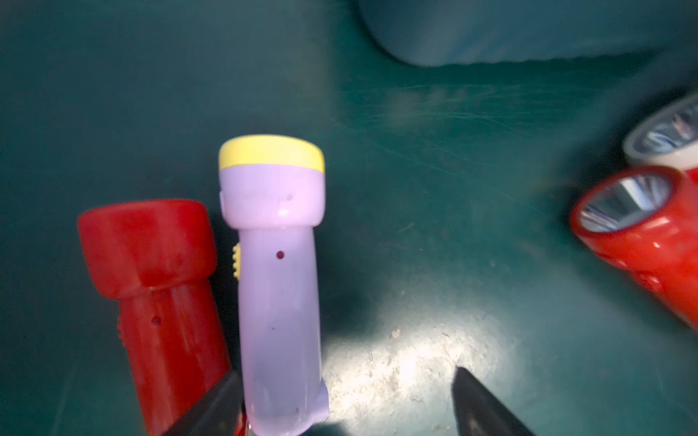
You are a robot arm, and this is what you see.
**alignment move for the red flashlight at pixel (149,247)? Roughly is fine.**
3 inches to the left; 2 inches up.

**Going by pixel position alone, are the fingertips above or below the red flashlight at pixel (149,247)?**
Below.

